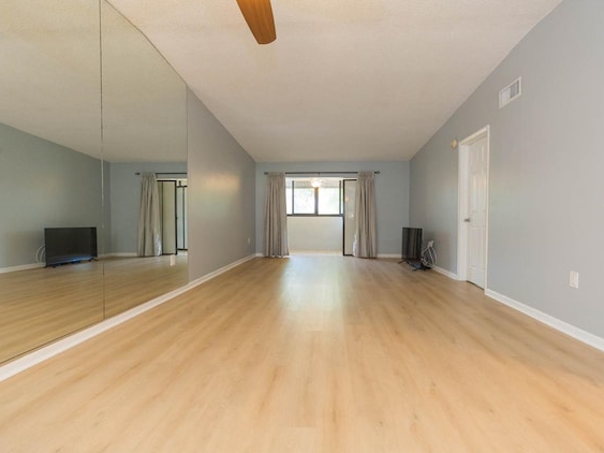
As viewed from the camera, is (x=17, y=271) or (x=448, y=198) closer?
(x=17, y=271)

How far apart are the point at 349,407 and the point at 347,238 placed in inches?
229

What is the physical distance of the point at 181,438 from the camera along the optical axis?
1.05m

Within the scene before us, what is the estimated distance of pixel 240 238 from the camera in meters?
5.61

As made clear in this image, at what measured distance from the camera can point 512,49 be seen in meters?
2.48

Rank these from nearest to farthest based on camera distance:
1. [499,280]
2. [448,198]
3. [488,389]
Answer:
1. [488,389]
2. [499,280]
3. [448,198]

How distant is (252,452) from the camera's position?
3.19ft

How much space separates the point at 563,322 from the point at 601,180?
1.06 m

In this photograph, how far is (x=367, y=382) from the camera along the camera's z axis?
1.37 m

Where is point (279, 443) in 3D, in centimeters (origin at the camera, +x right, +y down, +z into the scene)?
(-8, 81, 100)

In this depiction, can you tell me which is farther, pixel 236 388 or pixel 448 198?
pixel 448 198

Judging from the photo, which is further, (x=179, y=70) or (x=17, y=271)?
(x=179, y=70)

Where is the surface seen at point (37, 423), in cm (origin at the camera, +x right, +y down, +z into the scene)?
(-108, 81, 115)

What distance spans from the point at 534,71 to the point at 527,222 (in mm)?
1306

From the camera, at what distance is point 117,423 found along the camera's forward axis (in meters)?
1.14

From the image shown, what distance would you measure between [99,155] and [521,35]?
3797mm

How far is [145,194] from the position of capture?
2.76 m

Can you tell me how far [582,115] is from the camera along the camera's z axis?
1800mm

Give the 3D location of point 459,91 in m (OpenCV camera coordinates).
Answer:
(1.97, -1.67, 3.25)

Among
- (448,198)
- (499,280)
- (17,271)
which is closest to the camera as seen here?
(17,271)

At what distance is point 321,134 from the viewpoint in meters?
4.84

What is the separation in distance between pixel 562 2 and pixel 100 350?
13.4 feet

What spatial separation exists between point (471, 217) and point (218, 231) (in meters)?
3.75
